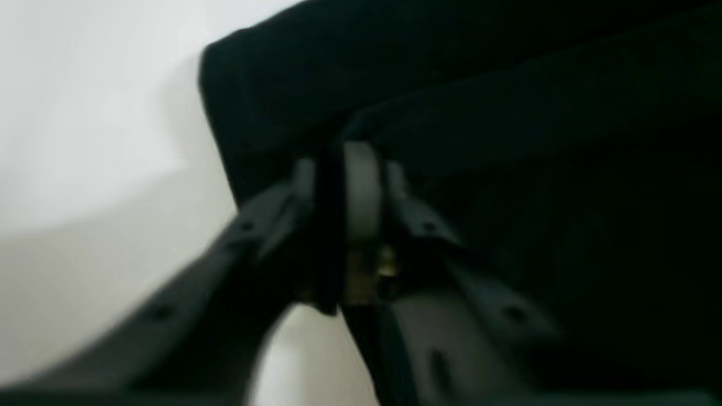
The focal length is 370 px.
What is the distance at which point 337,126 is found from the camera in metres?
0.136

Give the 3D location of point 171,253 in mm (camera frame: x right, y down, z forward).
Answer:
(-89, 23, 172)

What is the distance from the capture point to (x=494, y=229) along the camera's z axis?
14.4 centimetres

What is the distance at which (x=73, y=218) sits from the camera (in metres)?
0.175

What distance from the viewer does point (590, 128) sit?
140 millimetres

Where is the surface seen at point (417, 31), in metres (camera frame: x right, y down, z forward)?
(0.021, -0.063, 0.135)

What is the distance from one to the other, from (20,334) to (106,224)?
0.100 meters

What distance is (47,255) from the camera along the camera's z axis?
7.26 inches

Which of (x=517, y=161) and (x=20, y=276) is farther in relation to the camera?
(x=20, y=276)

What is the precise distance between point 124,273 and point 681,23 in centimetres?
25.3

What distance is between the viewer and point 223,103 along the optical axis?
0.454 ft

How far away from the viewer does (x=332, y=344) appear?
0.552 ft

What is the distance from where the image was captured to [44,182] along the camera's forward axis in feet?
0.564

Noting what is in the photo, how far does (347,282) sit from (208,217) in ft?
0.296

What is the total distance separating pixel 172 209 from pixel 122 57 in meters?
0.067

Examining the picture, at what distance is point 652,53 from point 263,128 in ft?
0.465

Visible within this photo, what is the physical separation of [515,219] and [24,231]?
23.3cm

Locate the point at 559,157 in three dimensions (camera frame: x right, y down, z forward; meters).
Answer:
(0.073, -0.017, 0.140)

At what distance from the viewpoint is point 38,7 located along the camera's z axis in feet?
0.489

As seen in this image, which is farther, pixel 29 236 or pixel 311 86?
pixel 29 236
